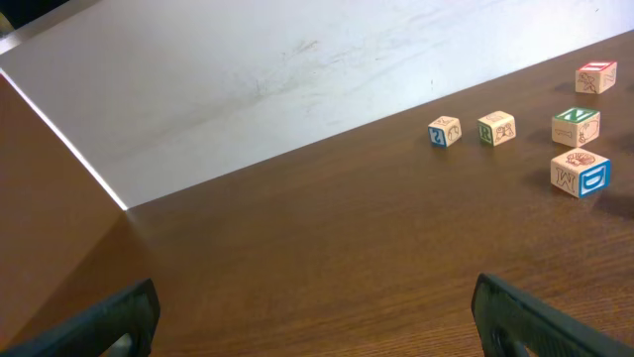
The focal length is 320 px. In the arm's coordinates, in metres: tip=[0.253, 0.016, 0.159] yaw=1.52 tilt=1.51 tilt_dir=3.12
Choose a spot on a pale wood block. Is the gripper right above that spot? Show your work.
Pale wood block: pixel (580, 169)
Spot straight below the gripper: below the picture
Gap right in the picture ~ 0.195 m
Gap up in the picture ~ 0.182 m
Picture right, in the arm's axes = (cos(yaw), sin(yaw)) = (cos(1.52), sin(1.52)) = (0.051, 0.999)
Picture up, in the arm's axes = (-sin(yaw), cos(yaw)) = (-0.999, 0.051)
Move = gap right * picture right + gap up * picture up = 0.195 * (0.051, 0.999) + 0.182 * (-0.999, 0.051) = (-0.172, 0.204) m
New position = tip + move = (0.253, 0.016) + (-0.172, 0.204) = (0.081, 0.220) m
Length of the move = sqrt((-0.172)**2 + 0.204**2) = 0.267 m
Lined up (within 0.02 m)? 0.267 >= 0.02, so no
